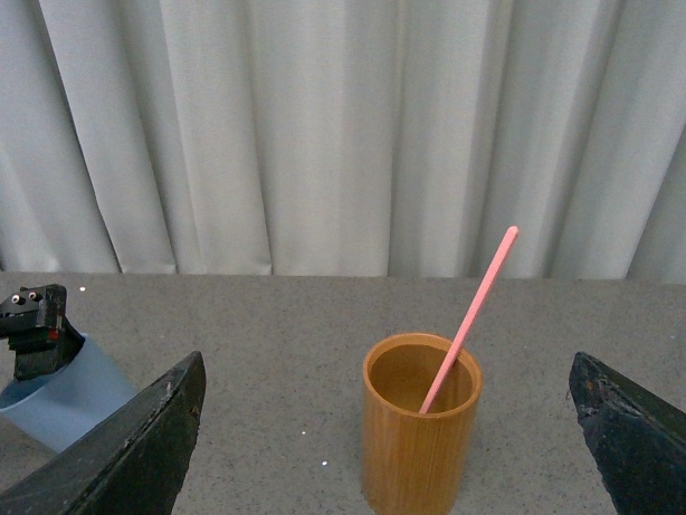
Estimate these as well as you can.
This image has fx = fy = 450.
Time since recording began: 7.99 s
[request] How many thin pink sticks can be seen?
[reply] One
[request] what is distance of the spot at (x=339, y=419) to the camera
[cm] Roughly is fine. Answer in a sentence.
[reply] The estimated depth of the spot at (x=339, y=419) from the camera is 43 cm.
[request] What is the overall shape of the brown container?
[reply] A cylinder, open at the top
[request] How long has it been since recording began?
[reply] It has been 7.99 s since recording began.
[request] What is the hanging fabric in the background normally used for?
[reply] Curtains are normally used to cover a window or screen off an area.
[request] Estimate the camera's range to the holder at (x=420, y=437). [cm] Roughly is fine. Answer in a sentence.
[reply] Relative to the camera, the holder at (x=420, y=437) sits at a depth of 29 cm.
